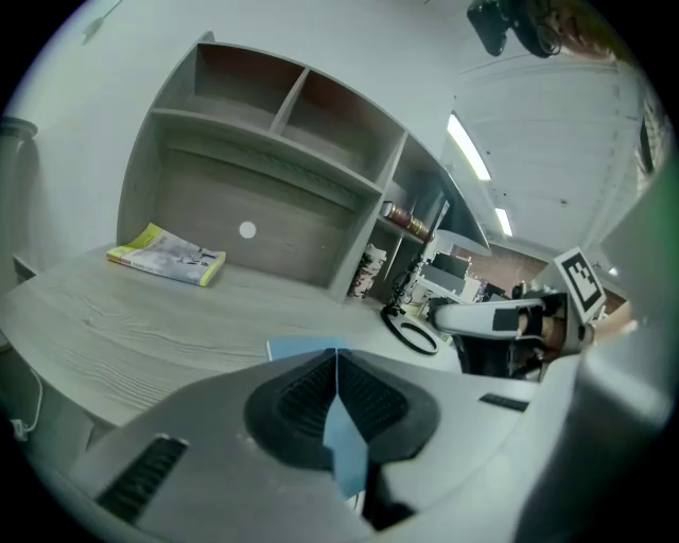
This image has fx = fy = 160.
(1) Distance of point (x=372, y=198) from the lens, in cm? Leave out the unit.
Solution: 42.7
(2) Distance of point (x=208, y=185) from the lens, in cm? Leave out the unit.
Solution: 33.9
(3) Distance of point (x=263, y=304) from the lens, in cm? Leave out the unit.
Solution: 31.4
